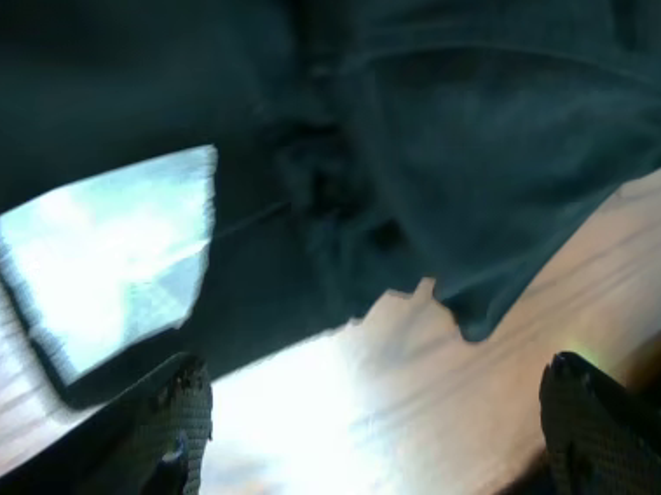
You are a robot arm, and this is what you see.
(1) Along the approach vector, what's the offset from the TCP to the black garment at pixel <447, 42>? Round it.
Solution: Only counting the approach direction, the black garment at pixel <447, 42> is forward of the fingertip plane by 9 centimeters.
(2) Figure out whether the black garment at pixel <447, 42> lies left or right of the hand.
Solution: To grasp the black garment at pixel <447, 42>, the jaws have to slide right.
